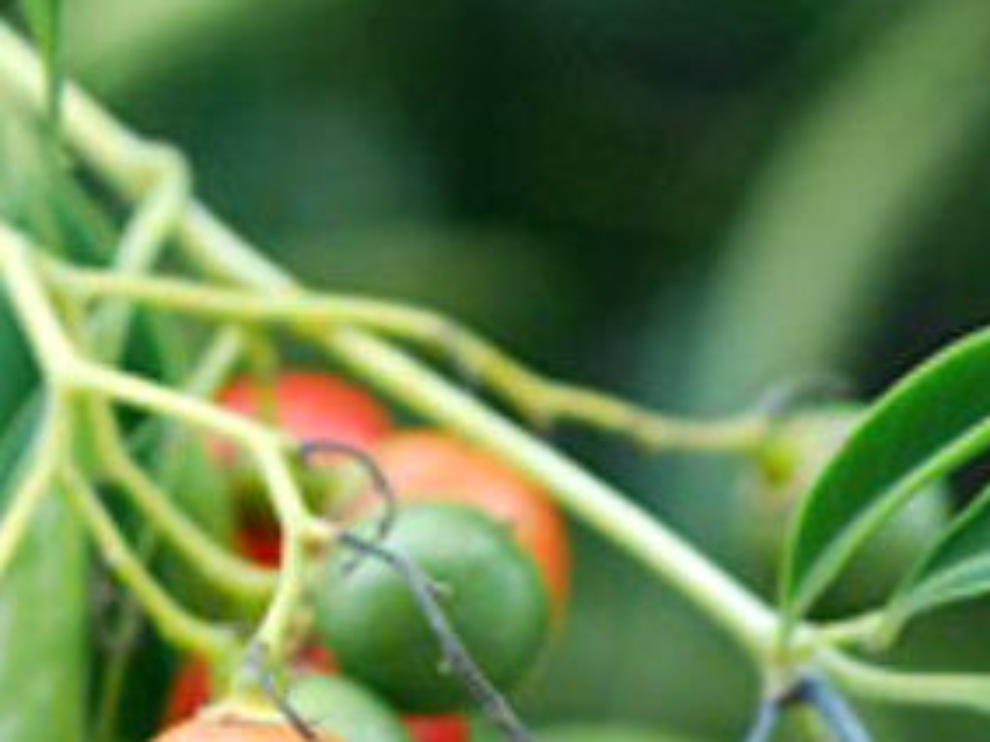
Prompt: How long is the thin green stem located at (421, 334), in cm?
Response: 2.3 cm

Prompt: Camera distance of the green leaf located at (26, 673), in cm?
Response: 17.1 cm

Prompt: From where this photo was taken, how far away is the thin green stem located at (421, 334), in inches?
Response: 7.0 in

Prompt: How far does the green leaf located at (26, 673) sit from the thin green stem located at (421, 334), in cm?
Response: 1.8 cm

